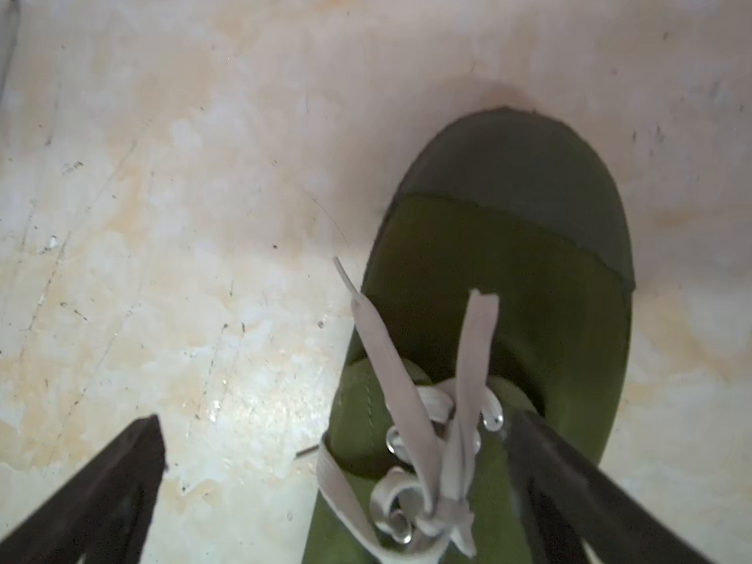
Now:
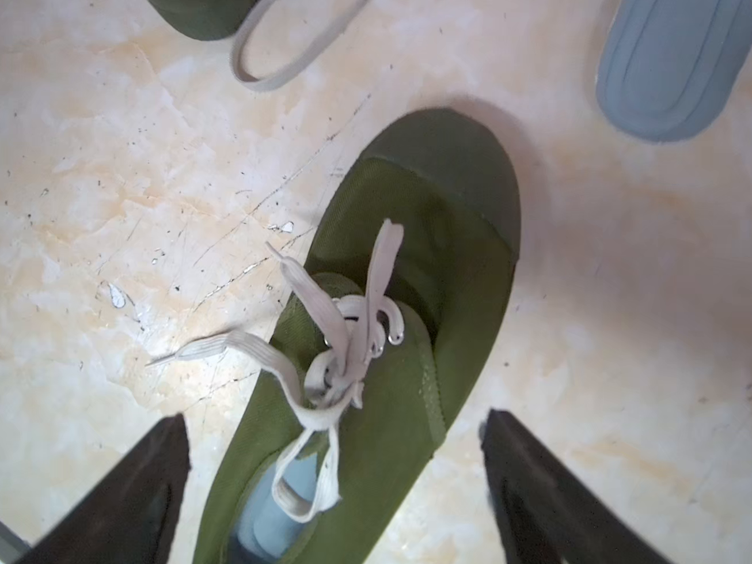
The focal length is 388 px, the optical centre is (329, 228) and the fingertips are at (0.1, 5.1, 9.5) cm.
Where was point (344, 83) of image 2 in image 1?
[36, 87]
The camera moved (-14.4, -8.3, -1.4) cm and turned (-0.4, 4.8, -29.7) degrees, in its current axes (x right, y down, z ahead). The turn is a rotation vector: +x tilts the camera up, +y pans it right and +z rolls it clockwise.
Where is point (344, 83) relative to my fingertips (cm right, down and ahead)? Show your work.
Same point in image 1: (36, 87)
Lens distortion: small
Without the rotation = (36, 87) rotated by (0.4, -4.8, 29.7) degrees = (101, -68)
Parallax in x = 101 − 344 = -243 px
Pixels from centre = 101 − 329 = -228 px
Depth = (focal length × move right − pixels from centre × move ahead) ÷ parallax = (388 × (-14.4) − (-228) × (-1.4)) ÷ (-243) = (-5587.2 − 319.2) ÷ (-243) = -5906.4 ÷ (-243) = 24.3 cm
Right of the camera ≈ 1.0 cm
Down from the camera ≈ -8.5 cm
From the fingertips = (right, down, depth) − fingertips = (1.0, -8.5, 24.3) − (0.1, 5.1, 9.5) = (0.9, -13.6, 14.8) cm
Between the fingers? no
